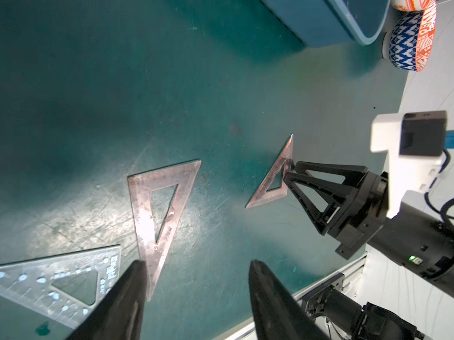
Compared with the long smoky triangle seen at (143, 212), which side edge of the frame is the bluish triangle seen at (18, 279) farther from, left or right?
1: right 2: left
1
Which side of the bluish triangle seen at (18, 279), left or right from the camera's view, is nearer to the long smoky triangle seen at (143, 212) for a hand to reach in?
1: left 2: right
2
